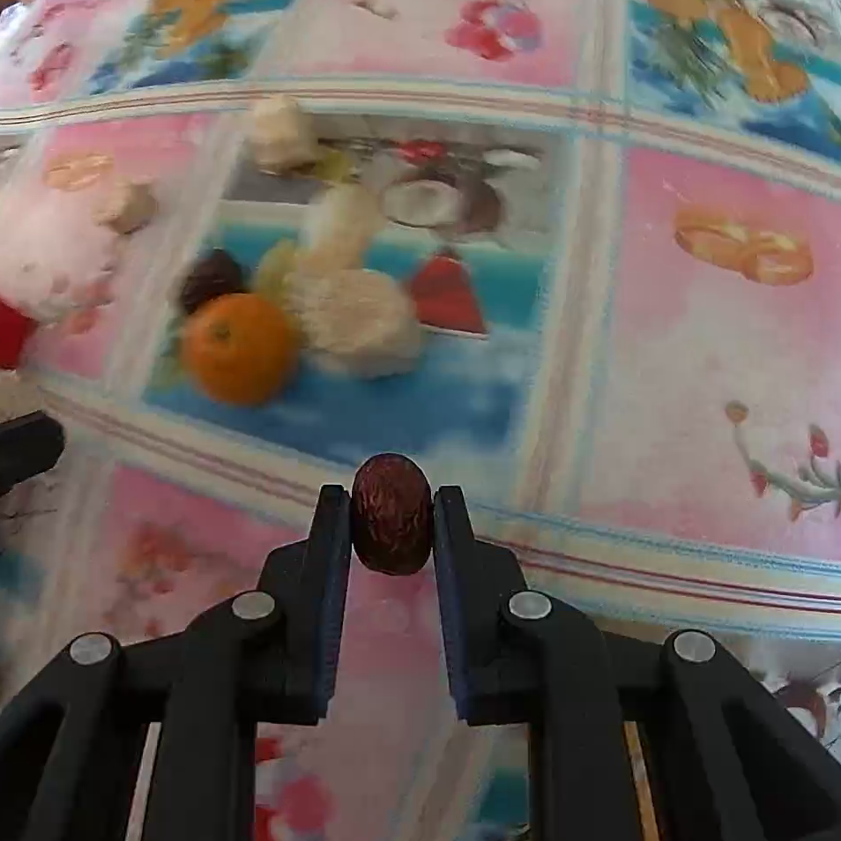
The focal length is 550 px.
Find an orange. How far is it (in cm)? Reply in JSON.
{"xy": [237, 343], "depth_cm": 14.4}
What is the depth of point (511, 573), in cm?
8.7
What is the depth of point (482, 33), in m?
0.20
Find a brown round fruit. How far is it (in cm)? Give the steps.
Pixel: (389, 514)
Edges: (391, 453), (391, 575)
Size in pixels = 575 − 453 = 122 px
Real size ≈ 2.7 cm
Distance = focal length × real size ÷ size in pixels = 550 × 2.7 ÷ 122 = 12.2 cm
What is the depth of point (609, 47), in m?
0.18
